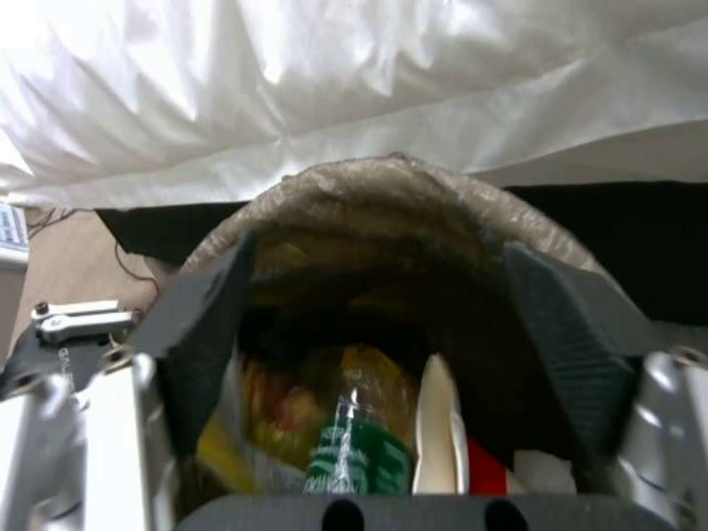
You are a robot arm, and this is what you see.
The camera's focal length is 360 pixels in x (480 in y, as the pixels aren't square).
Which one is more in the foreground, point (599,116) or point (238,57)? Answer: point (599,116)
checking depth order, point (31,113) or point (137,29) nearer the camera? Answer: point (137,29)
Depth estimate for point (108,63), please. [m] No need to be exact. Digits only. Answer: 0.36
What depth would a depth sensor at the camera report for point (641,37), in m? No need to be exact. Digits only. Answer: 0.12
Find the distance between point (203,188) and the camera. [m] No need to be exact. Digits only. Answer: 0.40
Can you measure point (203,188) to point (641,37), in m? No need to be exact. Digits only. Answer: 0.38
how far away is point (108,63) from point (137,29)
[m] No need to be exact. Digits only. Answer: 0.06
